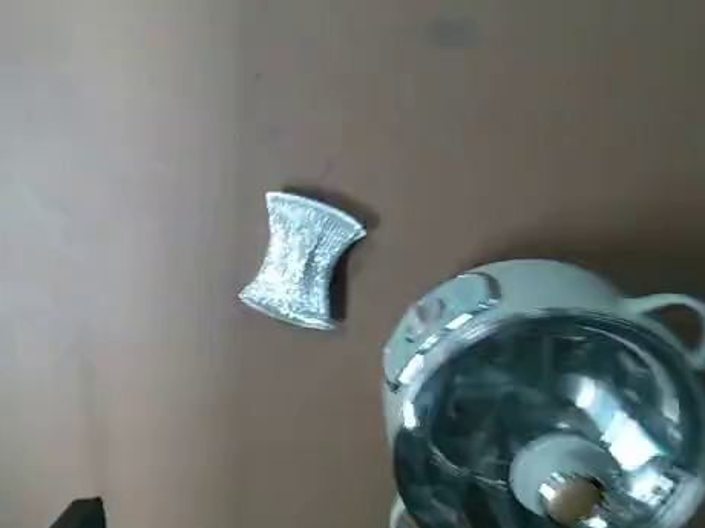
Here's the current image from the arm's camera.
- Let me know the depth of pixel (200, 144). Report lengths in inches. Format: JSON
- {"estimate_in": 20.9}
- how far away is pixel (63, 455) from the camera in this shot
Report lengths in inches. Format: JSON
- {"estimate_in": 24.8}
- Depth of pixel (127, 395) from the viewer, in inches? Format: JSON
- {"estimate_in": 23.9}
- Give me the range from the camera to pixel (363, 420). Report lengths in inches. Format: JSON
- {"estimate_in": 23.9}
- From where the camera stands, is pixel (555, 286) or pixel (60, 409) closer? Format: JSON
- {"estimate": "pixel (555, 286)"}
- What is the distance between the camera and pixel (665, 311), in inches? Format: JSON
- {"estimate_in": 21.3}
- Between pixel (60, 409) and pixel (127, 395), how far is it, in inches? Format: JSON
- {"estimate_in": 3.2}
